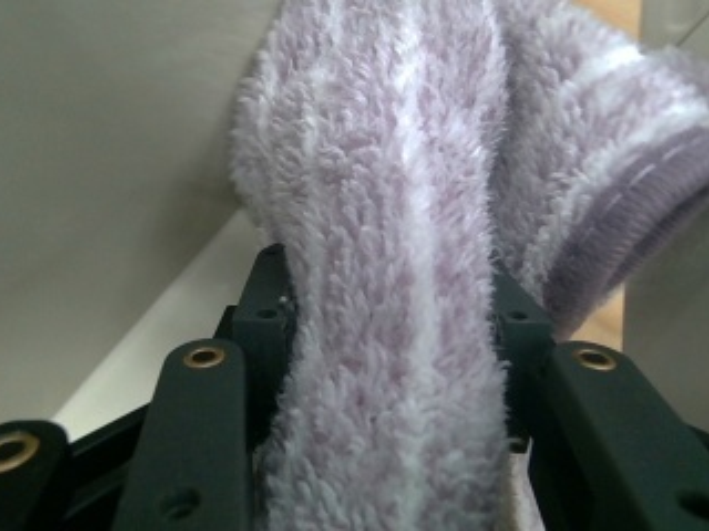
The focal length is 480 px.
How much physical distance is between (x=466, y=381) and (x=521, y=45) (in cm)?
7.3

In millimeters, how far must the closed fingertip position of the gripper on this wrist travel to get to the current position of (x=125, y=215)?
71

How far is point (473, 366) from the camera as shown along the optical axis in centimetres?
7.0

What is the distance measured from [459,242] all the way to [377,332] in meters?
0.02

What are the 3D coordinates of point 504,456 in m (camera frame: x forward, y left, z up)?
(0.068, -0.021, -0.027)

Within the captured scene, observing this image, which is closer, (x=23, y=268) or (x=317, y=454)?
(x=317, y=454)

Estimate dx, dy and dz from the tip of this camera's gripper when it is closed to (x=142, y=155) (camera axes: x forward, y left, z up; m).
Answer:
(0.026, 0.066, 0.039)

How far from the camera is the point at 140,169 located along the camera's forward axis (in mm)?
136

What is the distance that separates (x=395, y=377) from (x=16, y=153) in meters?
0.13

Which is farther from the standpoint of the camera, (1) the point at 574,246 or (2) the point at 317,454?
(1) the point at 574,246

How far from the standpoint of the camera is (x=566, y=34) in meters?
0.10

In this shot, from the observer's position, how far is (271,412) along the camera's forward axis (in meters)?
0.07

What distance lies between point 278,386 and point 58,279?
76mm

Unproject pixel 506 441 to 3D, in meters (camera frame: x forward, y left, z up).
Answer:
(0.070, -0.022, -0.025)

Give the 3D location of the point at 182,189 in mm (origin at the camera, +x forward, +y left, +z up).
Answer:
(137, 50, 22)

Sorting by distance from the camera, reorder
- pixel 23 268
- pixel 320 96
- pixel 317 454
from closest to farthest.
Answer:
pixel 317 454, pixel 320 96, pixel 23 268

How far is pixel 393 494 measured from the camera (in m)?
0.06

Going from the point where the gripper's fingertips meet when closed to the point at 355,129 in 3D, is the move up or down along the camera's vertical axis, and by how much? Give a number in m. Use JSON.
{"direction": "up", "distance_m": 0.030}

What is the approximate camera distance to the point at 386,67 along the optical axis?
0.09m

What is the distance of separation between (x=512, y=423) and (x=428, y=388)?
1.9cm

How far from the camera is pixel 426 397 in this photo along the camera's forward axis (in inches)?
2.60

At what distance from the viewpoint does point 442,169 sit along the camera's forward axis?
8.2 centimetres

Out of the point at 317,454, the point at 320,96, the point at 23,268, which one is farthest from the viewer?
the point at 23,268

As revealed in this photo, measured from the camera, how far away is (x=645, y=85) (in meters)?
0.10

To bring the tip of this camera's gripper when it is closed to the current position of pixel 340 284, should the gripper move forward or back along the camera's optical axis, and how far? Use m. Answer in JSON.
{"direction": "back", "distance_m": 0.038}

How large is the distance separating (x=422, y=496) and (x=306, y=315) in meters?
0.03
